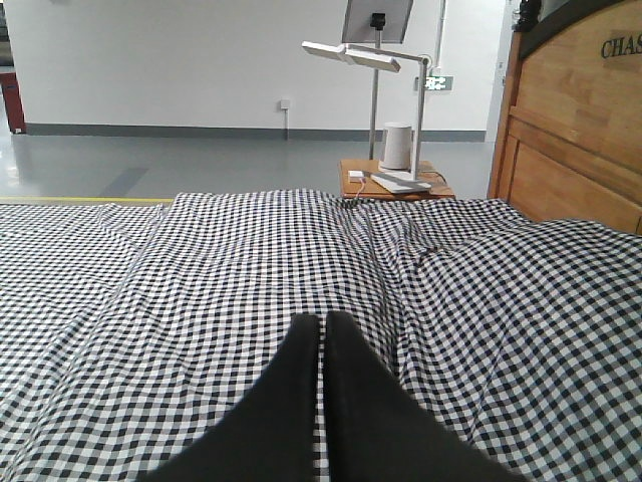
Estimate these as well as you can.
Between pixel x=229, y=244 and pixel x=575, y=371, the one more in the foreground is pixel x=575, y=371.
Looking at the bed at x=200, y=281 and the wooden headboard at x=572, y=130, the one further back is the wooden headboard.
Of the two, pixel x=294, y=191 and pixel x=26, y=431, the farther is pixel x=294, y=191.
Checking pixel x=537, y=256 against pixel x=588, y=374, the one with less depth is pixel x=588, y=374.
Between the wooden headboard at x=572, y=130 and the bed at x=200, y=281, the distance is 0.896 meters.
